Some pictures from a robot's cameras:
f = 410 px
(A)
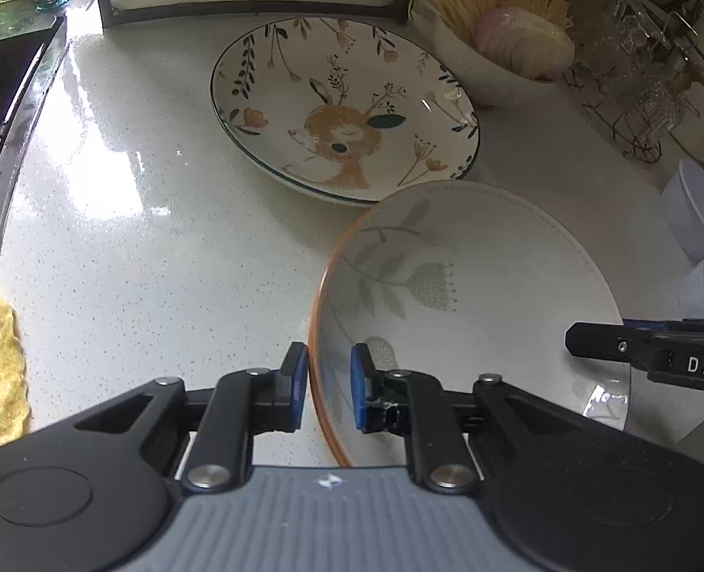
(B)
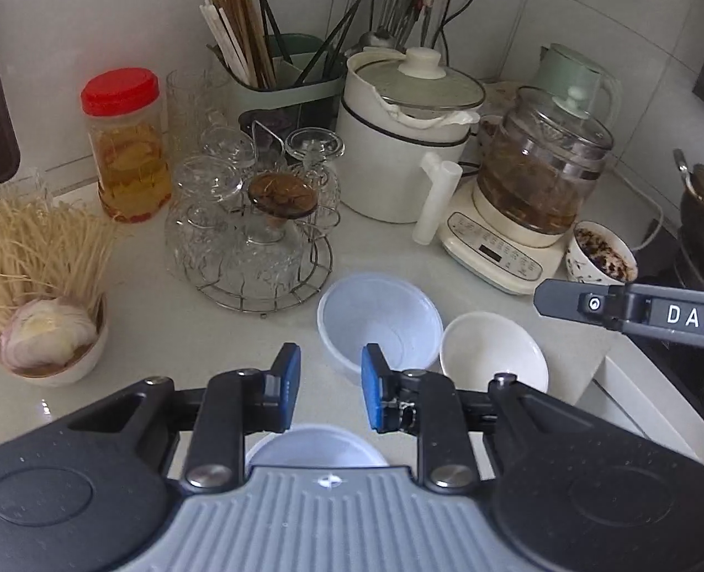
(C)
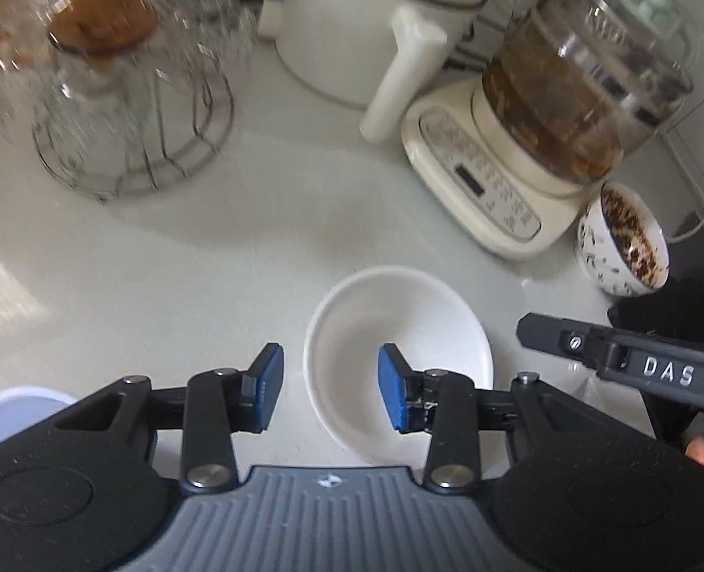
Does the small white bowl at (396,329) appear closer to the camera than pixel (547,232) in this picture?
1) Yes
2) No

1

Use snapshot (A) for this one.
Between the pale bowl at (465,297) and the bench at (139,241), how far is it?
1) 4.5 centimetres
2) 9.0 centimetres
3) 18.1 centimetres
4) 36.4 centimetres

3

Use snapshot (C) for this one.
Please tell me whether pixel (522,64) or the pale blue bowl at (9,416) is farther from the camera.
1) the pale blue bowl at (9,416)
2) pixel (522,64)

2

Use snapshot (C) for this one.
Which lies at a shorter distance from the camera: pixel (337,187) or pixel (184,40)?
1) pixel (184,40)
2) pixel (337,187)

1

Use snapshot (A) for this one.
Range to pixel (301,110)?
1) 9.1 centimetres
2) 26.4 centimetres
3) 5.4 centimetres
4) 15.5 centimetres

2

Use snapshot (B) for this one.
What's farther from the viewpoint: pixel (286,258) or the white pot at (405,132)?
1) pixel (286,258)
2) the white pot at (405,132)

2

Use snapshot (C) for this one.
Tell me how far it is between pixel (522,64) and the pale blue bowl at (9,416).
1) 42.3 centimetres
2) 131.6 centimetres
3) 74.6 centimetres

1

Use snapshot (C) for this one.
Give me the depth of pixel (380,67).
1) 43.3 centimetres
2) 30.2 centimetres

2

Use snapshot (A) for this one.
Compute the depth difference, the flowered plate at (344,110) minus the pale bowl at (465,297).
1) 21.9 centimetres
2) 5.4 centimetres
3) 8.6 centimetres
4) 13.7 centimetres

2

